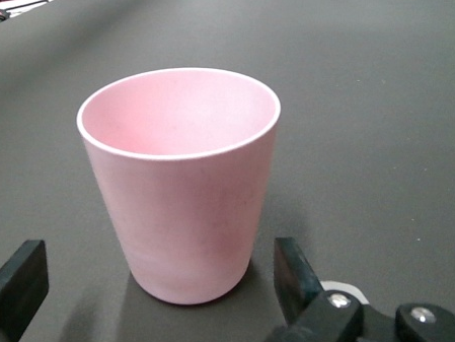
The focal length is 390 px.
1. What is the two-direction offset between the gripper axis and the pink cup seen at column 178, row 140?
Right 6 millimeters, then up 49 millimeters.
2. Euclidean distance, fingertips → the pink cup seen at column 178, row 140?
About 57 millimeters.
